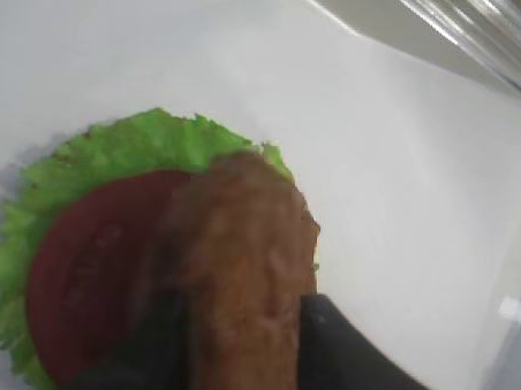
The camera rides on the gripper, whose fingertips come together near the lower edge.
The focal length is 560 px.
How far forward, along the gripper's axis, is the patty at pixel (x=240, y=251) from the tips of the jaws (cm)? Just the number.

1.3

What lateral and vertical jog brings the TCP onto the line toward the patty at pixel (x=240, y=251) (cm)? Just the number. Use signs: + is left and down.

[0.2, -2.3]

